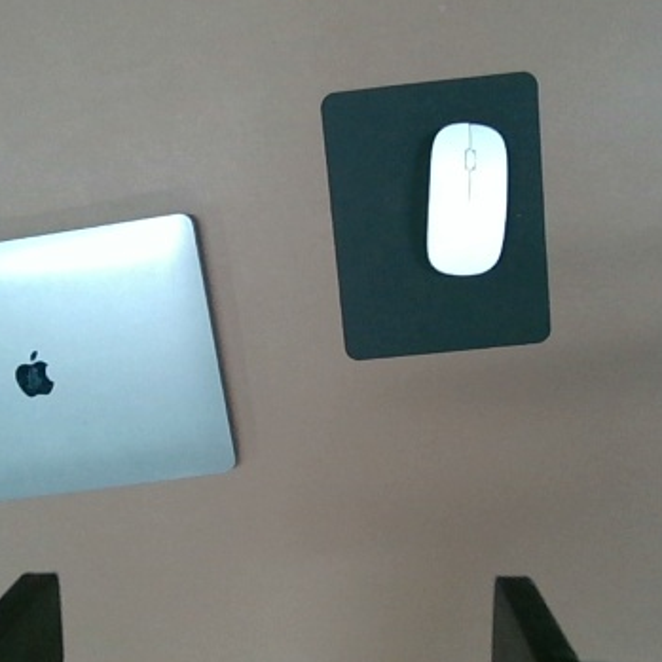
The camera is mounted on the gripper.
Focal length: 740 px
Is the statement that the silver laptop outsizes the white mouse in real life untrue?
no
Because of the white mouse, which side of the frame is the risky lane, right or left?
right
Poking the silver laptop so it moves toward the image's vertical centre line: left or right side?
left
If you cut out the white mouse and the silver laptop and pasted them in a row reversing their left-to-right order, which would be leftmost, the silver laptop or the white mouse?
the white mouse
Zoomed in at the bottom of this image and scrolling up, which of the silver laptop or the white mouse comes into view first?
the silver laptop
